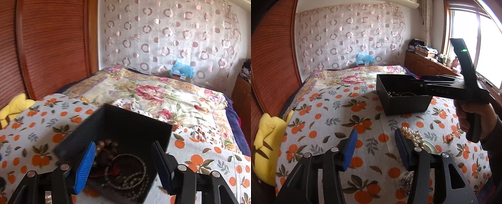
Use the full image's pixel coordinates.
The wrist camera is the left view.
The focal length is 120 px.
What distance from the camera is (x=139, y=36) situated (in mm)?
1746

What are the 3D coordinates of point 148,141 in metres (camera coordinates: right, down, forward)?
(0.040, 0.067, 0.198)

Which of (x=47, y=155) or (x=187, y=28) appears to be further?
(x=187, y=28)

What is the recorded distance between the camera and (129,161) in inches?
6.66

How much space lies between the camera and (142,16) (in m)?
1.551

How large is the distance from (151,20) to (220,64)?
1.241 meters

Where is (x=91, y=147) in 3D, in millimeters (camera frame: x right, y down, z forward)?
(-31, 40, 101)

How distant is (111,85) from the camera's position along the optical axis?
1093mm

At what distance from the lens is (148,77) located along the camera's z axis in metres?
1.269

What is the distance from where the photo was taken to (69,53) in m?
0.956

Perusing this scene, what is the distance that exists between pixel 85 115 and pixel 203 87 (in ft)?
6.336

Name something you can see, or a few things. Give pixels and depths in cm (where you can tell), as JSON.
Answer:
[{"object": "ribbed wooden headboard", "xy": [45, 39], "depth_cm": 67.8}, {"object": "bangle", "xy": [125, 173]}, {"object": "bed", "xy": [149, 93], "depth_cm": 99.2}, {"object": "dark wooden beads", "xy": [107, 147], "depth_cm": 19.2}, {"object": "black box", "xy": [116, 136], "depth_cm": 21.6}]

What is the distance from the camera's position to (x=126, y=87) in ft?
3.551

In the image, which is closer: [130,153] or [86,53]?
[130,153]

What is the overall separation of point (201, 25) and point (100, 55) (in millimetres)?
1838

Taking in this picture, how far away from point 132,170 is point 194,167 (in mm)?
111

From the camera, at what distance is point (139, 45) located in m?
1.823

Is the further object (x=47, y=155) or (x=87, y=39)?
(x=87, y=39)
